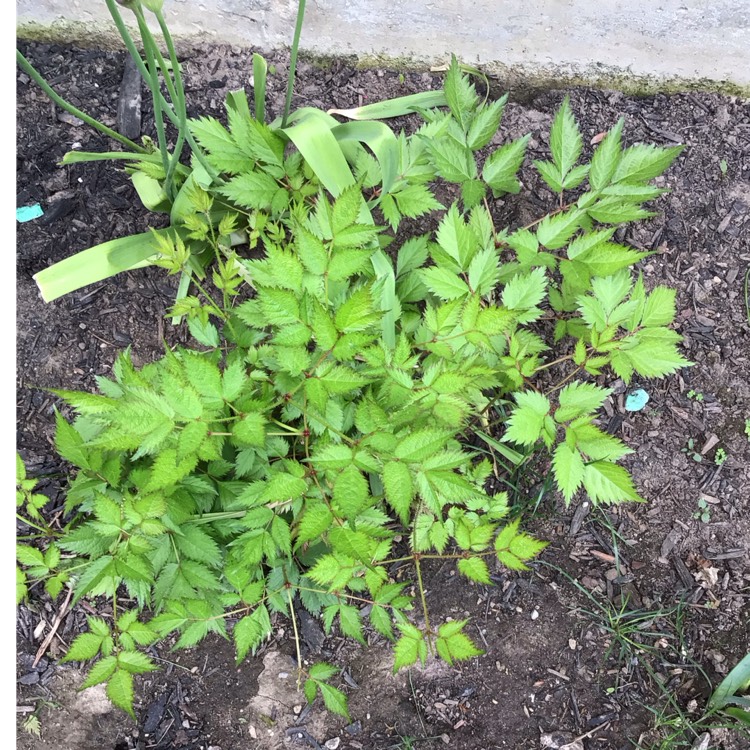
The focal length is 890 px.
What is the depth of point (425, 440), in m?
0.64
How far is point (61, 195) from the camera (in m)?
0.93
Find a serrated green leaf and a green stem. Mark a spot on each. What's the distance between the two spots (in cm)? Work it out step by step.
Serrated green leaf: pixel (565, 139), depth: about 74.4 cm
Green stem: pixel (175, 98), depth: about 73.8 cm
Difference across the image: about 32.8 cm
Depth difference = 74.4 - 73.8 = 0.6 cm
Total distance = sqrt(difference across the image^2 + depth difference^2) = sqrt(32.8^2 + 0.6^2) = 32.8 cm
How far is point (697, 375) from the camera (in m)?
0.93
